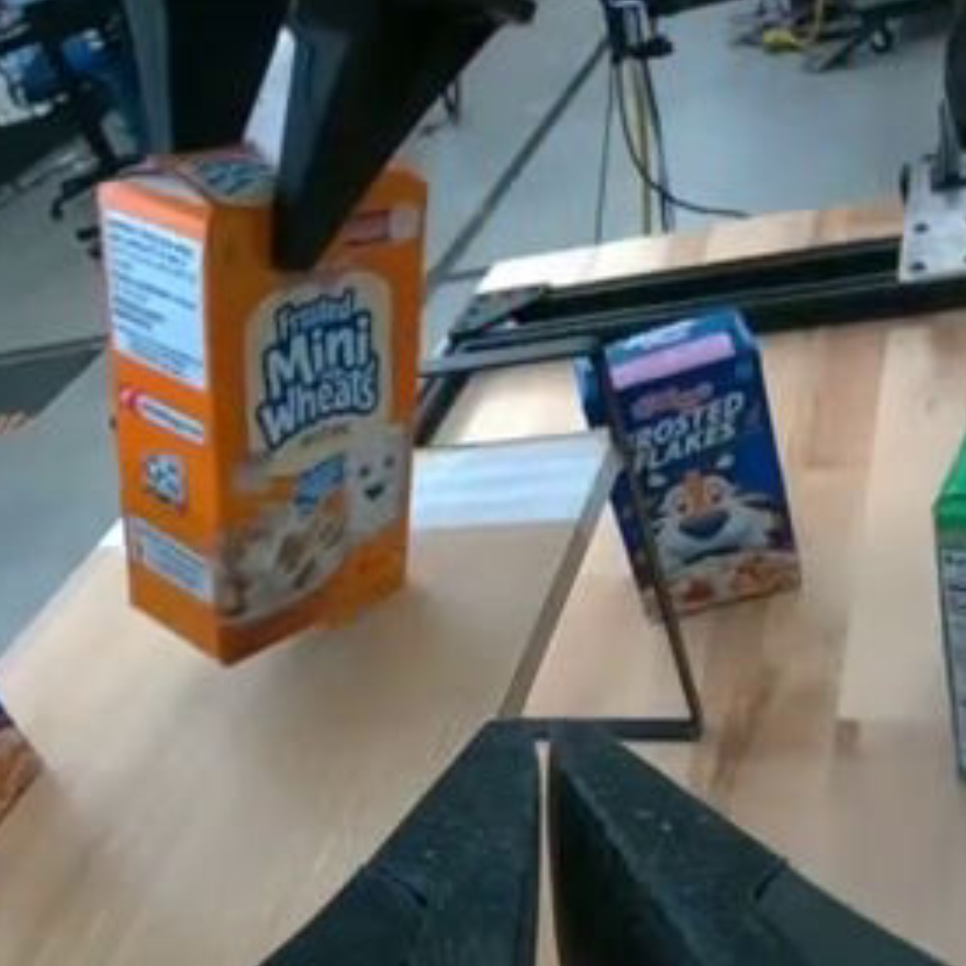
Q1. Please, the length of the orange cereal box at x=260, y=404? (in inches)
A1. 5.0 in

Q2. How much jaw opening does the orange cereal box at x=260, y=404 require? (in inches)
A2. 3.2 in

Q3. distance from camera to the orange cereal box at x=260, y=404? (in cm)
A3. 27.9 cm

